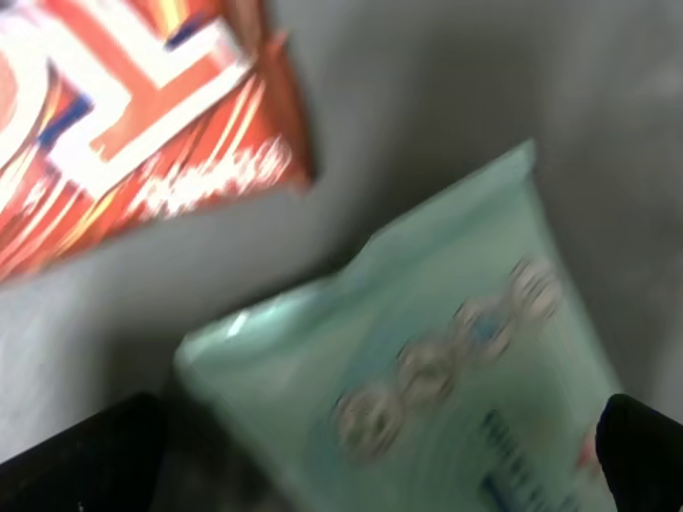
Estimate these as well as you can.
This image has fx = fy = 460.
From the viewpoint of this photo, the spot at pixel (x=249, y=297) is 0.102 metres away.
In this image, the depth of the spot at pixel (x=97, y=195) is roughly 0.078 metres.
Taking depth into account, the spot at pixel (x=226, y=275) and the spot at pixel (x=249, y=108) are 0.035 metres apart.
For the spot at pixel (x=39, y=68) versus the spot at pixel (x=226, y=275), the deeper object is the spot at pixel (x=226, y=275).
